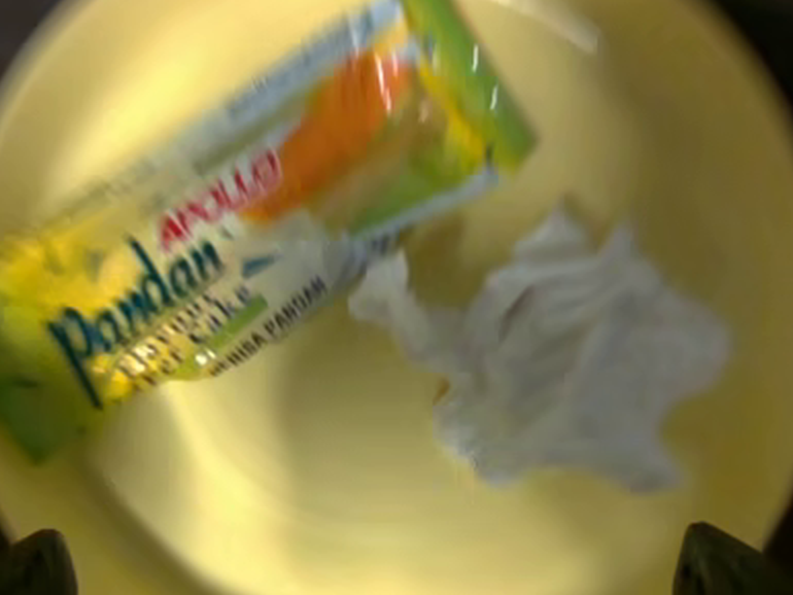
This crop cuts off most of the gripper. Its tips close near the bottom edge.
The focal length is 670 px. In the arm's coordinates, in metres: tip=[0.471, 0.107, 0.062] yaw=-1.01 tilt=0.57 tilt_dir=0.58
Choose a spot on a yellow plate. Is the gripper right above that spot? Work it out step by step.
Yellow plate: at (318, 581)
Where the gripper would land: (364, 532)
Offset right in the image ≈ -0.011 m
Offset up in the image ≈ -0.011 m
Image right, in the arm's axes = (cos(yaw), sin(yaw)) = (cos(-1.01), sin(-1.01)) = (0.532, -0.847)
Image up, in the arm's axes = (-sin(yaw), cos(yaw)) = (0.847, 0.532)
Move = offset right · image right + offset up · image up = -0.011 · (0.532, -0.847) + (-0.011) · (0.847, 0.532) = (-0.015, 0.003) m
Target = tip + move = (0.471, 0.107) + (-0.015, 0.003) = (0.456, 0.110) m
Distance to move = √((-0.015)² + 0.003²) = 0.015 m
Lined up (within 0.02 m)? 0.015 < 0.02, so yes
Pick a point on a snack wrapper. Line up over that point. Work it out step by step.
Snack wrapper: at (141, 293)
Where the gripper would land: (364, 532)
Offset right in the image ≈ -0.049 m
Offset up in the image ≈ 0.052 m
Image right, in the arm's axes = (cos(yaw), sin(yaw)) = (cos(-1.01), sin(-1.01)) = (0.532, -0.847)
Image up, in the arm's axes = (-sin(yaw), cos(yaw)) = (0.847, 0.532)
Move = offset right · image right + offset up · image up = -0.049 · (0.532, -0.847) + 0.052 · (0.847, 0.532) = (0.018, 0.069) m
Target = tip + move = (0.471, 0.107) + (0.018, 0.069) = (0.489, 0.176) m
Distance to move = √(0.018² + 0.069²) = 0.071 m
Already lined up (within 0.02 m)? 0.071 ≥ 0.02, so no
